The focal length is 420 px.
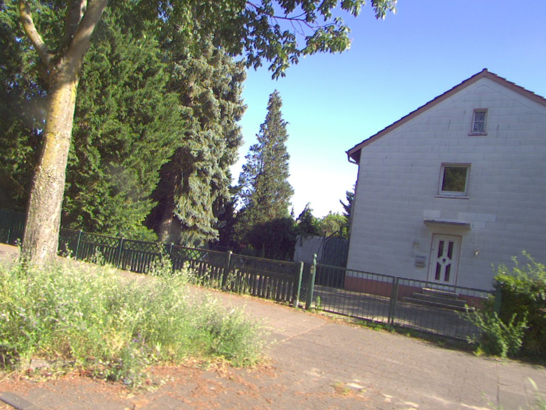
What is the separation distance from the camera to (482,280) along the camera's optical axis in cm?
1642

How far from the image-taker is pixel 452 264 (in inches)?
671

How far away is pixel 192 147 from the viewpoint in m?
19.2

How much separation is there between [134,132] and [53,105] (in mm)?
8497

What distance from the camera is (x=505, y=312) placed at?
8069 millimetres

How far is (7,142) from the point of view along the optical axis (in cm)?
1199

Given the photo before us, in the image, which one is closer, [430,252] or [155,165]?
[155,165]

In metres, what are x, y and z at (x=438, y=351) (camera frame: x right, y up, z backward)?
(2.81, -2.43, -7.50)

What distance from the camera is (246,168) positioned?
30.0 m

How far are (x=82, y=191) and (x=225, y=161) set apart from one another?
8282mm

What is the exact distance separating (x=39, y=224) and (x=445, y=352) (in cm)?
675

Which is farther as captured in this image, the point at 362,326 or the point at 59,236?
the point at 362,326

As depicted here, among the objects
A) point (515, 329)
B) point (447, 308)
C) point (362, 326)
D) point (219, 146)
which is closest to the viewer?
point (515, 329)

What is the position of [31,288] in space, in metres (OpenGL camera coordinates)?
(-3.09, -1.02, -5.03)

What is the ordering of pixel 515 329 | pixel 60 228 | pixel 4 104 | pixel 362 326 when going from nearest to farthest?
pixel 60 228
pixel 515 329
pixel 362 326
pixel 4 104

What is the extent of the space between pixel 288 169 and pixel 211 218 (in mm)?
10287

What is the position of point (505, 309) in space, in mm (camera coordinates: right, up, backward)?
(4130, -1823, -8054)

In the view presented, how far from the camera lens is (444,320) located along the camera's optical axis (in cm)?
1268

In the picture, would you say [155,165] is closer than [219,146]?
Yes

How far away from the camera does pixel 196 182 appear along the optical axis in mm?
19615

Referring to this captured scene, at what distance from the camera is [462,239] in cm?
1690

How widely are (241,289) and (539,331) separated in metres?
5.81

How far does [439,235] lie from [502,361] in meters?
10.3
